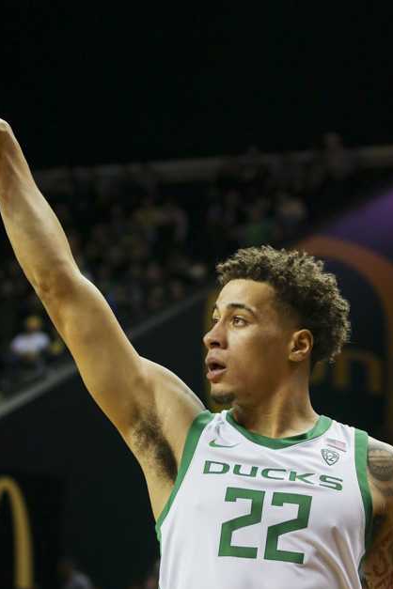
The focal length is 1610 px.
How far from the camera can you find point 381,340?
2297 centimetres

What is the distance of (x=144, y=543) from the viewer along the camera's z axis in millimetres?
20895

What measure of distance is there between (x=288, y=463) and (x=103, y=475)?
56.7ft

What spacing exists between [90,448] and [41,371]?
1.18m

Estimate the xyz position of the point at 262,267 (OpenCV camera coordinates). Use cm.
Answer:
(15, -6, 376)

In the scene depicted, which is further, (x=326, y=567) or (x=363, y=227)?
(x=363, y=227)

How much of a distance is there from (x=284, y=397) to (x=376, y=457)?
250mm

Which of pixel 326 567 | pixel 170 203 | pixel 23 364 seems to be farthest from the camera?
pixel 170 203

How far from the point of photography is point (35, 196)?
3792 millimetres

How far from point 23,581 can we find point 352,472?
1646cm

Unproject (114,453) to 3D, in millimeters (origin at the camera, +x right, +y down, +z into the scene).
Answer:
(-1053, 2031, 20609)

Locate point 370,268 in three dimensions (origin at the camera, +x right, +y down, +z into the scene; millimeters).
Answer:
(2457, -371, 22749)

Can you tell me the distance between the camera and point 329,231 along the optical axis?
2227 centimetres

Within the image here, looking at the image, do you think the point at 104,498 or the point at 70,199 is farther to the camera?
the point at 70,199

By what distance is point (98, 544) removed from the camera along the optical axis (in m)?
20.6

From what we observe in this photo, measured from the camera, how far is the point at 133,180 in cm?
2543

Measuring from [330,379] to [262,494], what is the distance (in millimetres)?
19000

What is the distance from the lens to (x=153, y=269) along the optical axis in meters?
22.3

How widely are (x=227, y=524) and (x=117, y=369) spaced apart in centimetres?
47

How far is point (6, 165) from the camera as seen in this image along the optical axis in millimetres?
3784

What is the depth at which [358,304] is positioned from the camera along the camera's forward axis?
2246 cm

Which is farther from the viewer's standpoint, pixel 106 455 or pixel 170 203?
pixel 170 203

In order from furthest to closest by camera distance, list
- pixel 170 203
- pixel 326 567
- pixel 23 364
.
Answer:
pixel 170 203
pixel 23 364
pixel 326 567
